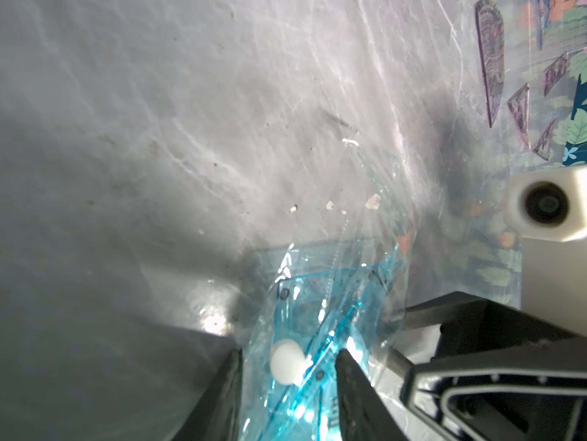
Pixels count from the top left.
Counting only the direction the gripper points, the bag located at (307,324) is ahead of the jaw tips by 2 centimetres.
